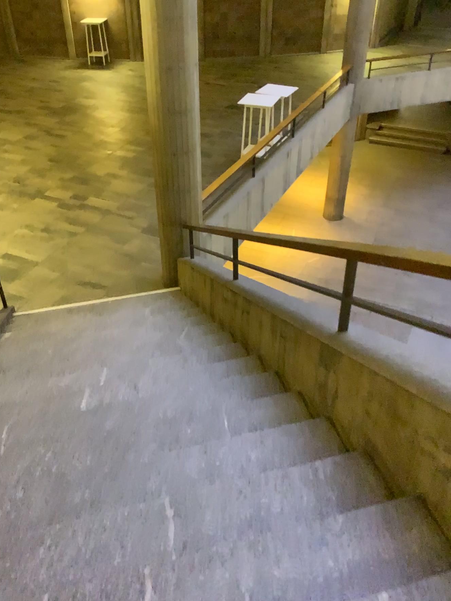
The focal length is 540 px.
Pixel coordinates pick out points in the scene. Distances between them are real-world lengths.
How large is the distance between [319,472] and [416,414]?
532mm

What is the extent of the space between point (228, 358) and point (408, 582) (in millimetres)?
2195

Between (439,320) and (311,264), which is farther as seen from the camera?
(311,264)

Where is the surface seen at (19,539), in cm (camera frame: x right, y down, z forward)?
(-73, 84, 192)

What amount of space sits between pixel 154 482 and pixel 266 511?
0.50 meters

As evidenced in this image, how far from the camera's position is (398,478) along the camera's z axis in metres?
1.95

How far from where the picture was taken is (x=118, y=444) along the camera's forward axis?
101 inches

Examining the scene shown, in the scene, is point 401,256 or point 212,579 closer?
point 212,579

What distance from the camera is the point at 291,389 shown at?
296 cm

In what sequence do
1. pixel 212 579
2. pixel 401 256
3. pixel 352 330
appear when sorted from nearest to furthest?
pixel 212 579 → pixel 401 256 → pixel 352 330

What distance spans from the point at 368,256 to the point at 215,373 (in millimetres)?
1627

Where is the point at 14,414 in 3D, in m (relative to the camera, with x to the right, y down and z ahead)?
(-1.20, 0.65, 3.08)

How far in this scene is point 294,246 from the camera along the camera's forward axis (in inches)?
102

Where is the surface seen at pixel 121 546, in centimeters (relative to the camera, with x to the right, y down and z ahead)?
(-35, 83, 183)

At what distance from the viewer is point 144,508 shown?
2007mm

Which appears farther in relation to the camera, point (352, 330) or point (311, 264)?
point (311, 264)

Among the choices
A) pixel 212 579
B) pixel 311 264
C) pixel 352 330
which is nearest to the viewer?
pixel 212 579

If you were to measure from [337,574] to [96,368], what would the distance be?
2502mm

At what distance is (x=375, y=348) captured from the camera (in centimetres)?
221

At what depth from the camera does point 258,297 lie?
3.40 metres

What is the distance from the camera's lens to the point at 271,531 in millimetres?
1816

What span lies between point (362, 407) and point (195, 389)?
1255mm

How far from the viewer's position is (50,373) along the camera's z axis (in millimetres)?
3770
